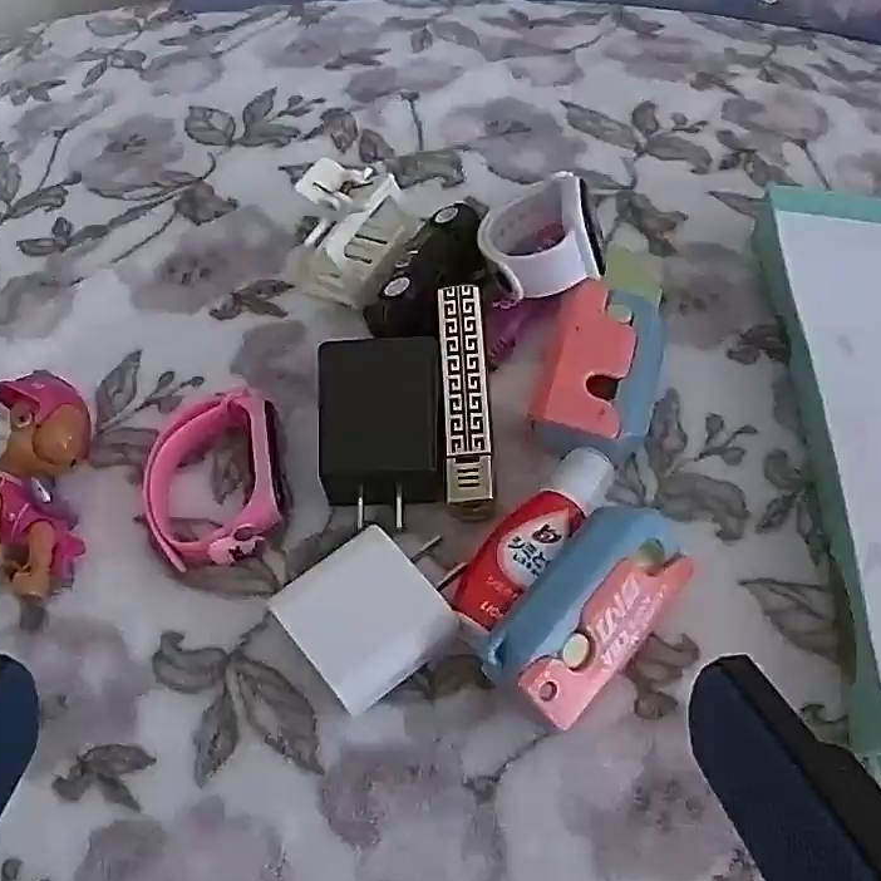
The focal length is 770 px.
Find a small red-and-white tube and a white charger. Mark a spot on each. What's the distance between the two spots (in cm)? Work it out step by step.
Small red-and-white tube: at (533, 546), depth ≈ 23.2 cm
White charger: at (364, 618), depth ≈ 21.9 cm
Offset in the image plane ≈ 5.5 cm
Depth offset = 23.2 - 21.9 = 1.3 cm
Straight-line distance = √(offset in the image plane² + depth offset²) = √(5.5² + 1.3²) = 5.7 cm
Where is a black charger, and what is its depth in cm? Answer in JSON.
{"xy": [379, 436], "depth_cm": 25.0}
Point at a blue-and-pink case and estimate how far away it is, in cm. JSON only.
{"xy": [596, 628], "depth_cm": 20.9}
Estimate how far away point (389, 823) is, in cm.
21.0
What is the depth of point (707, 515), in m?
0.250
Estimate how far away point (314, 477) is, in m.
0.274
